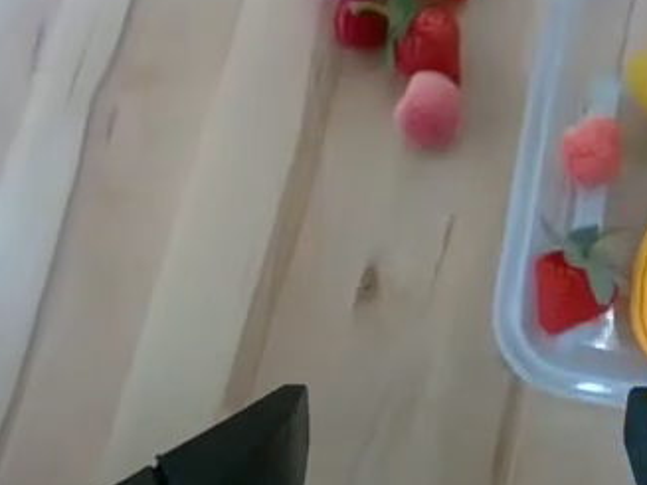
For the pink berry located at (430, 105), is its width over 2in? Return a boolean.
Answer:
false
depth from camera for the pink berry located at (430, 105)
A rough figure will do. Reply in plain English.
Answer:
Somewhere near 10in.
